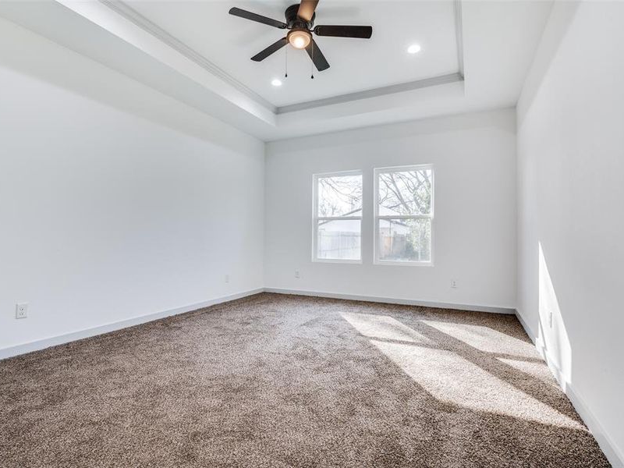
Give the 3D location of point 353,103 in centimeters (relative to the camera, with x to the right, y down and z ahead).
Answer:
(56, -176, 439)

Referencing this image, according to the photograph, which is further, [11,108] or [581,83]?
[11,108]

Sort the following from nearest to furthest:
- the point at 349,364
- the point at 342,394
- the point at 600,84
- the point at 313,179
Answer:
the point at 600,84 → the point at 342,394 → the point at 349,364 → the point at 313,179

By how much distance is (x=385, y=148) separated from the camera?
189 inches

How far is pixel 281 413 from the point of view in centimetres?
178

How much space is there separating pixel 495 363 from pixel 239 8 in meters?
3.44

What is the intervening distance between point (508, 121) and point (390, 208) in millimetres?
1844

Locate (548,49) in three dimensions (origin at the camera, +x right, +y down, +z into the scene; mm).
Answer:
(1795, -1399, 2457)

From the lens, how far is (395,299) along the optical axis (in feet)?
15.4

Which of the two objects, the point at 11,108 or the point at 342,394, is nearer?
the point at 342,394

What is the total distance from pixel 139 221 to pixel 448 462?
3477 millimetres

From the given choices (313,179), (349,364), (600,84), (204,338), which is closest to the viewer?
(600,84)

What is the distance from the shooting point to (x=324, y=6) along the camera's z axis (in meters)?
2.70

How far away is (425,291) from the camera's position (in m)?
4.55

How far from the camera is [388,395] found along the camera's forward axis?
198 centimetres

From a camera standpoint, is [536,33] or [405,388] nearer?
[405,388]

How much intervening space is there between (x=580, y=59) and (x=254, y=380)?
8.99 ft

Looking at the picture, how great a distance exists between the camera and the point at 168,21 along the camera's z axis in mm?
2897

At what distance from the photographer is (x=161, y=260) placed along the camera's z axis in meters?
3.83

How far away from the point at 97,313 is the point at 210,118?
2803 millimetres

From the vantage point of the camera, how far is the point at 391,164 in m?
4.77

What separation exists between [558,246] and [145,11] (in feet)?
12.2

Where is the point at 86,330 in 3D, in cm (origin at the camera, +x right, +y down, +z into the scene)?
(-210, 90, 306)
